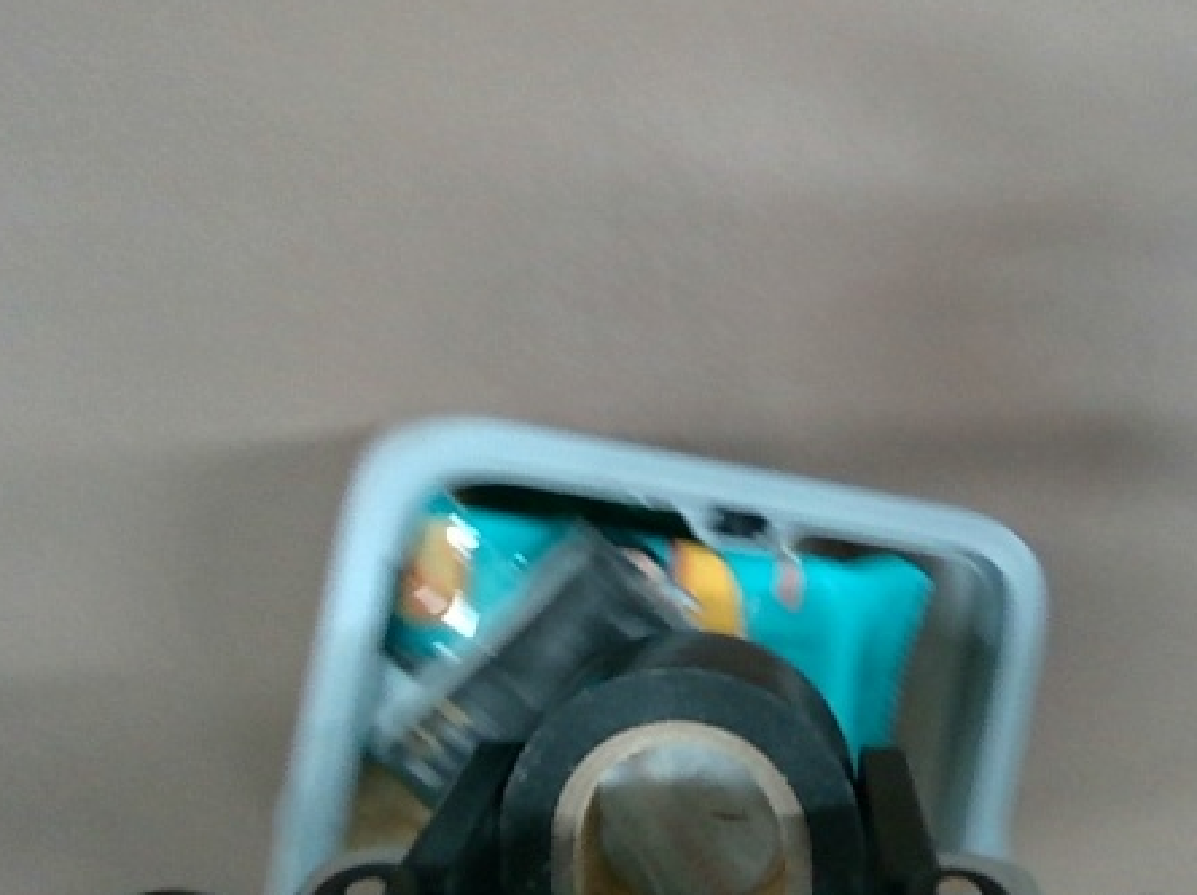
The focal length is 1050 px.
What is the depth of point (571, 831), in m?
0.14
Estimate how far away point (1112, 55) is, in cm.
36.9
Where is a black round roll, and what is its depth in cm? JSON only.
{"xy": [681, 842], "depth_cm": 14.9}
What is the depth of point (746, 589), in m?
0.20
